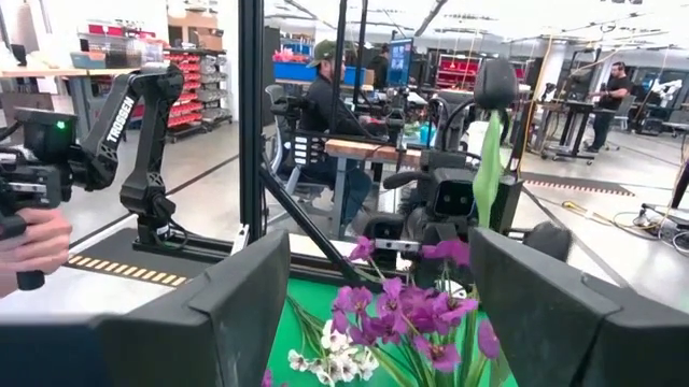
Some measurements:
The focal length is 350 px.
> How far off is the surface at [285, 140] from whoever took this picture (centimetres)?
around 226 centimetres
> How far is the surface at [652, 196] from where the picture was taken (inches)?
around 154 inches
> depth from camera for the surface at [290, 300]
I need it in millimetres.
around 657 millimetres
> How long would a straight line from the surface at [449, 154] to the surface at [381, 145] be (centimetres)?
around 156 centimetres
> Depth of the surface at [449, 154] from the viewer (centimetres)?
around 44 centimetres
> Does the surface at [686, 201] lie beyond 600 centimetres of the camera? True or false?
false
